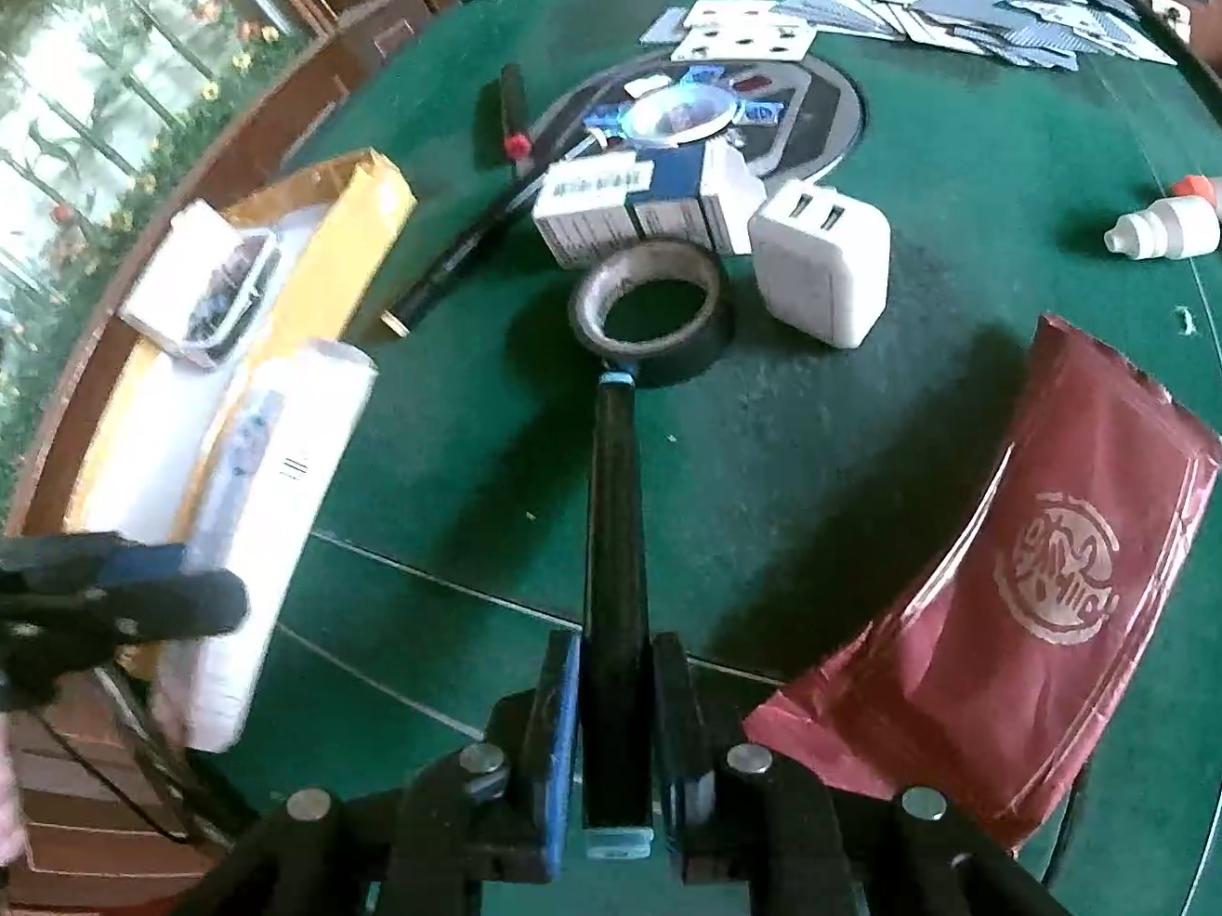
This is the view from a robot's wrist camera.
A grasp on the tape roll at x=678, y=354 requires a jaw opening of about 53 millimeters.
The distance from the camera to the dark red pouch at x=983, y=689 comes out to 108 millimeters.
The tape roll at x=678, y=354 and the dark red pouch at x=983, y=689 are 135 millimeters apart.
